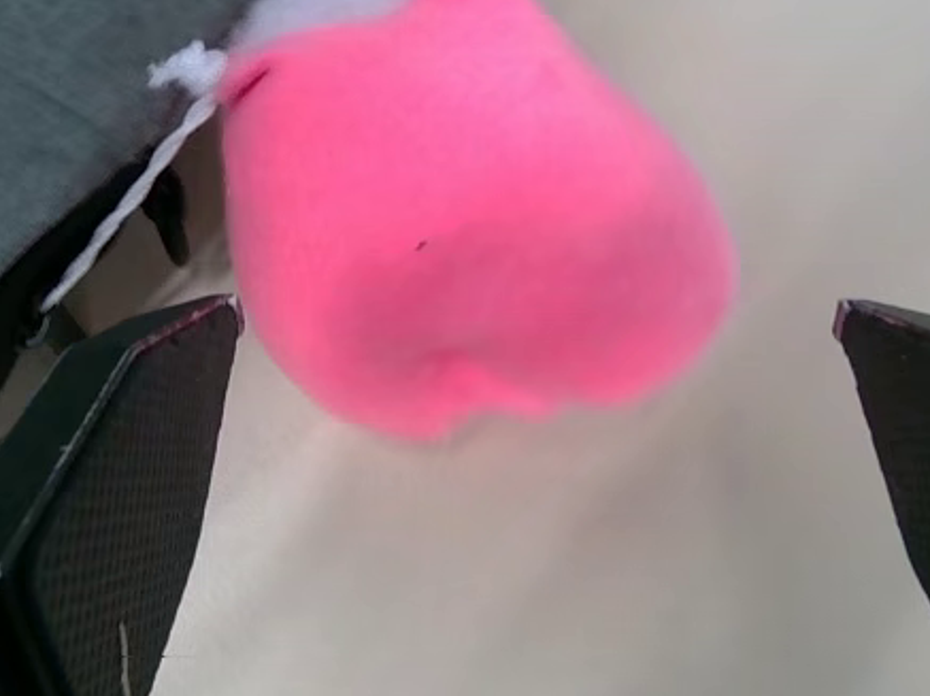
1. Judging by the image, how wide do you think the fuzzy pink toy at pixel (469, 201) is? Reply in plain English.
A gripper closing on the fuzzy pink toy at pixel (469, 201) needs an opening of about 8.9 centimetres.
